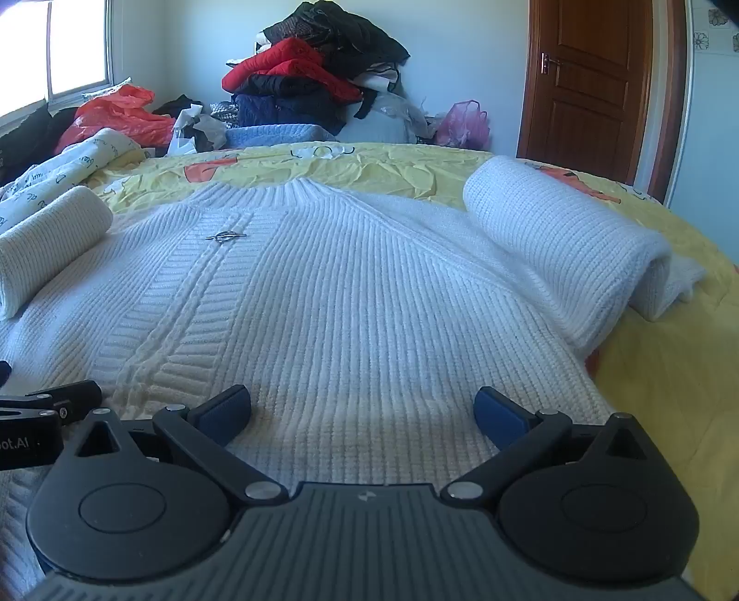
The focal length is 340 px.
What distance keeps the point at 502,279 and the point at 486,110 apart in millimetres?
2047

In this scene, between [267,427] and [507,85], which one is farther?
[507,85]

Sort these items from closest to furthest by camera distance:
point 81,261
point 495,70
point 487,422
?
point 487,422 → point 81,261 → point 495,70

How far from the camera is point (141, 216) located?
30.2 centimetres

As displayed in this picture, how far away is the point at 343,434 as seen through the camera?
0.406ft

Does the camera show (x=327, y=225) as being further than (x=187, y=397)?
Yes

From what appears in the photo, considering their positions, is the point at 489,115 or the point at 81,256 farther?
the point at 489,115

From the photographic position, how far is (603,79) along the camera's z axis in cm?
135.6

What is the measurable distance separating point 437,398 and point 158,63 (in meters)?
3.00

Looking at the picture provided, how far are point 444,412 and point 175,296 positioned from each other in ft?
0.58

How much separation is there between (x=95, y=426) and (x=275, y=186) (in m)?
0.36

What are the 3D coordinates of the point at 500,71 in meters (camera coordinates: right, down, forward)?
(0.811, -1.417, 1.579)

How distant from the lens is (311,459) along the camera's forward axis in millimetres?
115

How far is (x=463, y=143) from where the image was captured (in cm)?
163.4

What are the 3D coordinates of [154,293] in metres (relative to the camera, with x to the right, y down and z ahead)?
(-0.142, -0.010, 0.200)

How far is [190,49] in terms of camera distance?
1771 mm

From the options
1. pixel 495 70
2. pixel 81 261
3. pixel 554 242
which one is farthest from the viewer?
pixel 495 70

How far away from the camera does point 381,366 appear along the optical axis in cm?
15.2

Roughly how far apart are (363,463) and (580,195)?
192 millimetres

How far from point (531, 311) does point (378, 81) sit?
1713 millimetres

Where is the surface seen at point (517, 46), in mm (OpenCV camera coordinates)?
(912, -1560, 1449)

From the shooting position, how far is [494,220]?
223 millimetres

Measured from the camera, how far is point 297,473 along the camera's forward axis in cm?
11.0
